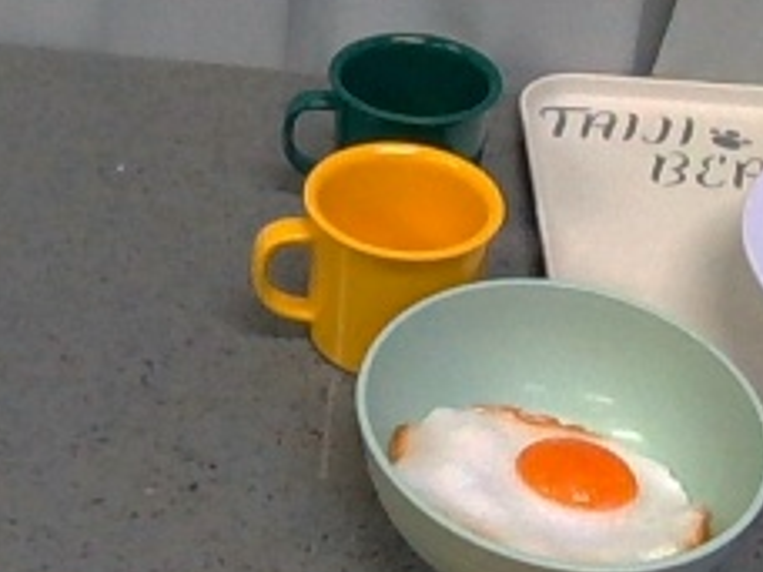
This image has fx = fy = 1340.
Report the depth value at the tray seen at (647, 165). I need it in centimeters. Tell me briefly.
I'd estimate 66.0 cm.
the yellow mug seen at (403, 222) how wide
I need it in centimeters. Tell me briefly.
I'd estimate 9.0 cm.
